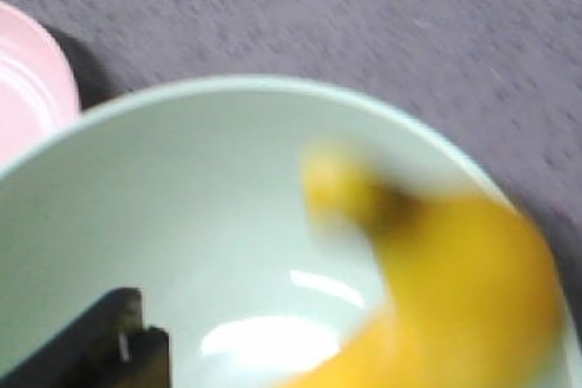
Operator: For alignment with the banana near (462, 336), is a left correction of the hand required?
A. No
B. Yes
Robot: A
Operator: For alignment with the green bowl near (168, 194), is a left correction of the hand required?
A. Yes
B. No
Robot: A
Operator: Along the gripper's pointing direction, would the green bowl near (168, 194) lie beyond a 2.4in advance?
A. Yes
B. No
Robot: A
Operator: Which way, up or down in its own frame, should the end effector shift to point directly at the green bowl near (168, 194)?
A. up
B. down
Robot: B
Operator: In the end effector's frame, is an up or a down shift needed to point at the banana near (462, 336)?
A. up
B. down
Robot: B
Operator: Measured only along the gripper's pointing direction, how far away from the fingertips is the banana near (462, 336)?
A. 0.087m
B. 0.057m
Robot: B
